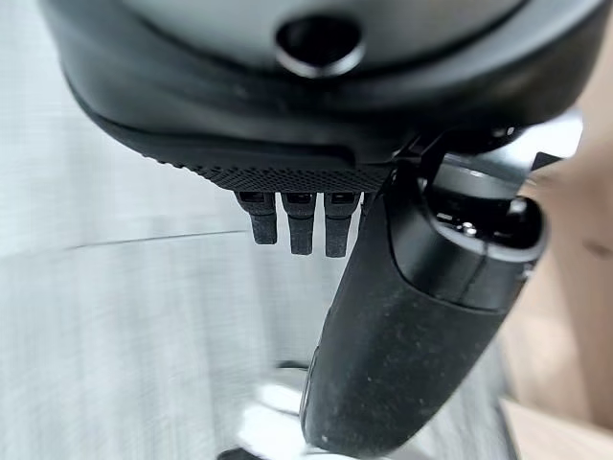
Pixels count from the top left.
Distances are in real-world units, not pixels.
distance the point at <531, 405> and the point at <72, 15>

772 millimeters

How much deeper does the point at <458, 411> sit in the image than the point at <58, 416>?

103 millimeters

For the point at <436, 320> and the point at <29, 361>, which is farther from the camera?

The point at <29, 361>

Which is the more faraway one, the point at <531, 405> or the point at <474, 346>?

The point at <531, 405>

